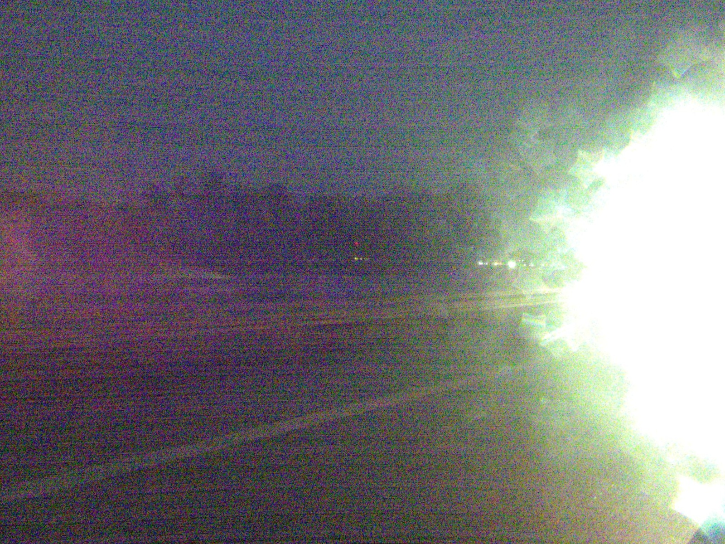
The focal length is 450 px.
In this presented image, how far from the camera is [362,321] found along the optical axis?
10523 mm

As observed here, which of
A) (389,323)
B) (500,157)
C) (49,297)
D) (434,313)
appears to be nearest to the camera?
(500,157)

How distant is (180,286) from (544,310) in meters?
55.1

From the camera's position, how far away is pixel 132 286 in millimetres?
58712

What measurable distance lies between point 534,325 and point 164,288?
177 feet

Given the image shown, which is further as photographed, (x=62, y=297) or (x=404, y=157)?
(x=62, y=297)

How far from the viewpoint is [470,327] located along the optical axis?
12.1 meters

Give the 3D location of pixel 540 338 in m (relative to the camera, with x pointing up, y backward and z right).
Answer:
(-1.47, -10.08, 4.07)

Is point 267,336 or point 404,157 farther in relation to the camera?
point 267,336

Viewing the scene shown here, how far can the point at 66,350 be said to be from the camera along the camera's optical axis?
725 cm

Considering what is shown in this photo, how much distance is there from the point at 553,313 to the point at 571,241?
69.9m

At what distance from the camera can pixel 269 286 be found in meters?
67.5

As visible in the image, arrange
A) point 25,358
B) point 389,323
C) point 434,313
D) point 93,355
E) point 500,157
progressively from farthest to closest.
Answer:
point 434,313 → point 389,323 → point 93,355 → point 25,358 → point 500,157

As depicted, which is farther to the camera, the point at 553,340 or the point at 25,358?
the point at 553,340

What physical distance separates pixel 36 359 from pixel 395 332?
6.65 m

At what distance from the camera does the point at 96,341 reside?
23.1 feet

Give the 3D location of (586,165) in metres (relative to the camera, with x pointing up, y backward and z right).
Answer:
(0.52, -2.22, 1.14)

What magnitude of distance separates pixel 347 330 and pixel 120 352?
14.2 ft

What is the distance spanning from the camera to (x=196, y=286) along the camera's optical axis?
62.2 metres

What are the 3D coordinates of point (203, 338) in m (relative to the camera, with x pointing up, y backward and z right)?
(-1.13, -8.12, -2.79)

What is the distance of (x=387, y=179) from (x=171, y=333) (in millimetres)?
6620

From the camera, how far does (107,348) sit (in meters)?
7.35

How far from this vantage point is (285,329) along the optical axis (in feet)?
29.8
